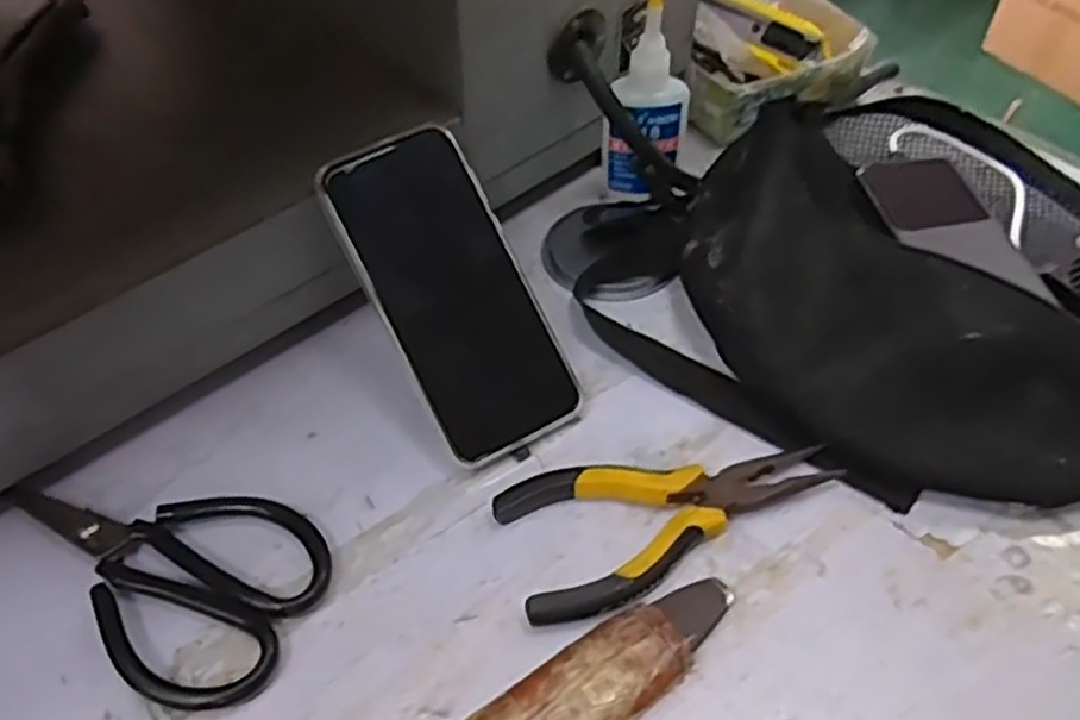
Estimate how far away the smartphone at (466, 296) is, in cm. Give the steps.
Edges: (377, 141), (528, 445)
Real size parallel to the image plane ≈ 16.9 cm
Apparent size = √((528 − 377)² + (445 − 141)²) = 339 px
Focal length ≈ 850 px
Distance = focal length × real size / apparent size = 850 × 16.9 / 339 = 42.4 cm
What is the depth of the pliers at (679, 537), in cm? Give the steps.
Edges: (493, 515), (843, 472)
Real size parallel to the image plane ≈ 16.1 cm
Apparent size = √((843 − 493)² + (515 − 472)²) = 353 px
Distance = focal length × real size / apparent size = 850 × 16.1 / 353 = 38.8 cm
